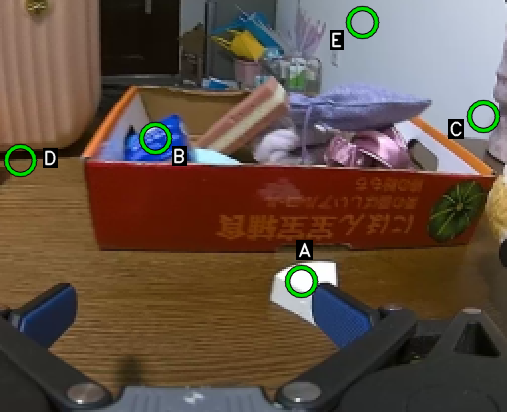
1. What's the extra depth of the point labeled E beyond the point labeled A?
about 1227 mm
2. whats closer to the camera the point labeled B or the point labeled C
the point labeled B
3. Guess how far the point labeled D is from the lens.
about 361 mm
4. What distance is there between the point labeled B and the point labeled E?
about 1489 mm
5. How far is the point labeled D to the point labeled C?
about 1035 mm
